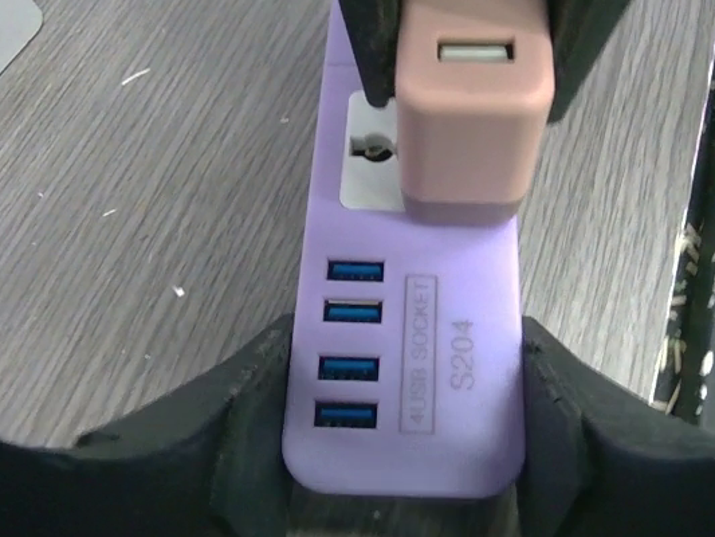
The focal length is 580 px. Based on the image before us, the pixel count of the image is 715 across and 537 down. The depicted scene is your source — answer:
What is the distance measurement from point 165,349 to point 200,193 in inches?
1.82

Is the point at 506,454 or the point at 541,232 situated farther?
the point at 541,232

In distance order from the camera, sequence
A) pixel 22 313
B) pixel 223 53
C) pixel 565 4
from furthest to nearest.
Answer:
pixel 223 53, pixel 22 313, pixel 565 4

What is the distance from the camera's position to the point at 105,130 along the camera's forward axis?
0.183 m

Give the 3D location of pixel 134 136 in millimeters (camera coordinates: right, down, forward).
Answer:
(-67, -40, 181)

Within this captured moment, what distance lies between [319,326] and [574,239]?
81 mm

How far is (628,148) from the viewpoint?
17.1 cm

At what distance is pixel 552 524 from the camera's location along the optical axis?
0.313 ft

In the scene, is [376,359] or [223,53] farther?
[223,53]

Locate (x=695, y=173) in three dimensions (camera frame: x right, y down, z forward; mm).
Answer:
(103, -29, 167)

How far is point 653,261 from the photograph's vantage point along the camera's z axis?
0.513 feet

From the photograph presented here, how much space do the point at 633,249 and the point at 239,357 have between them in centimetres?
11.2

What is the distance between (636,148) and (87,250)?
0.536ft

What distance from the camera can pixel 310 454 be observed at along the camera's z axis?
0.115 m

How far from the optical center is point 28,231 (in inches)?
6.72

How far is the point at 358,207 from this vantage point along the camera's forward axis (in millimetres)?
134

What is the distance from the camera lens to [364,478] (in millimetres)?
112

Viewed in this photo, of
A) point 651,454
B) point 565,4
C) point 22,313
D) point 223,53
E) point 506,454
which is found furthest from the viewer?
point 223,53

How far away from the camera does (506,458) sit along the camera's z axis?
0.111 metres

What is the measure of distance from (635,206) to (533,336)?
6.7cm

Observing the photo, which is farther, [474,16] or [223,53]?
[223,53]

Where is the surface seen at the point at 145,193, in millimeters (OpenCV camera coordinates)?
(-61, -22, 174)
